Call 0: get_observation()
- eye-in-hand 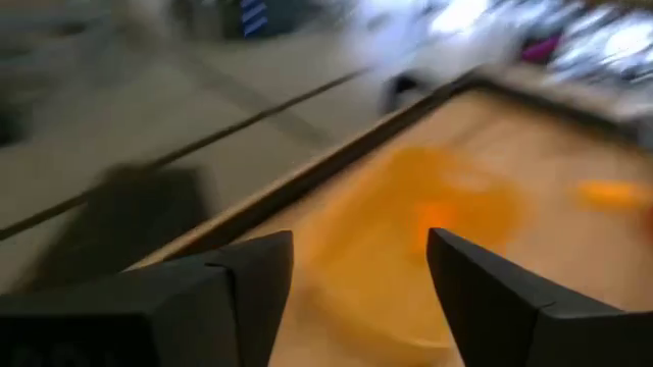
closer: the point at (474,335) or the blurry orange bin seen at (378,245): the point at (474,335)
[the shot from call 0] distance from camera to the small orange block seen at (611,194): 40 cm
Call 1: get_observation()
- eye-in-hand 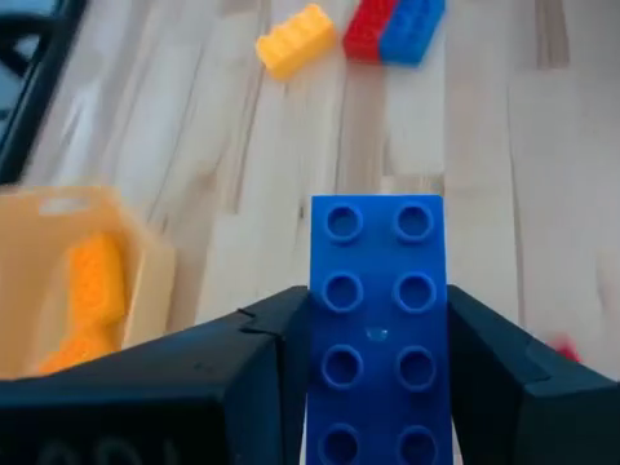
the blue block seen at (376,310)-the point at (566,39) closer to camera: the blue block seen at (376,310)
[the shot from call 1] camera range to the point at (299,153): 33 cm
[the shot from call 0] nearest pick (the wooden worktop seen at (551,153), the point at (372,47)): the wooden worktop seen at (551,153)
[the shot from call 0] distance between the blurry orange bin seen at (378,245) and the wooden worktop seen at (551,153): 34 cm
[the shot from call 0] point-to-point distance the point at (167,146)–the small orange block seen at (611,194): 194 cm
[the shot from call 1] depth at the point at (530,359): 7 cm
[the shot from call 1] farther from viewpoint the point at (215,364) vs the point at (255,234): the point at (255,234)
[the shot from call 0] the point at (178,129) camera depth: 198 cm
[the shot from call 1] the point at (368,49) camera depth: 33 cm
